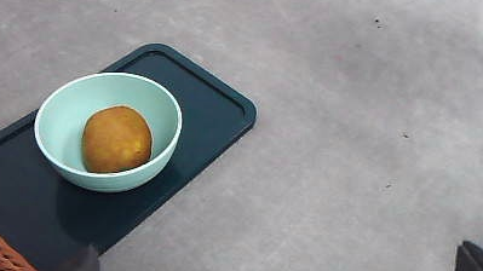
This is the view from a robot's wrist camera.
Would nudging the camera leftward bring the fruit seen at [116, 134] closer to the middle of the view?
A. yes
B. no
A

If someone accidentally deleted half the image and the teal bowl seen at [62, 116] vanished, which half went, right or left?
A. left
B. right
A

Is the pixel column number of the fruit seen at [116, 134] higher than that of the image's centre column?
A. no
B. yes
A

